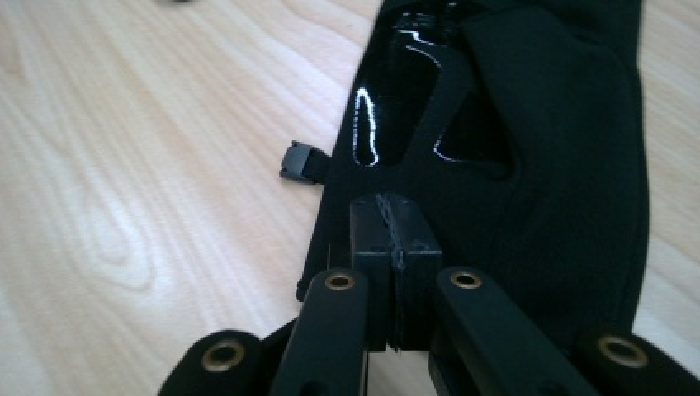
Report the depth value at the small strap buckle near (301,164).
12.5 cm.

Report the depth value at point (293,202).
12.5 cm.

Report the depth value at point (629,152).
10.7 cm.

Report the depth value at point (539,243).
9.6 cm.

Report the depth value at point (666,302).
10.8 cm.

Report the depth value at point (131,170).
13.3 cm.

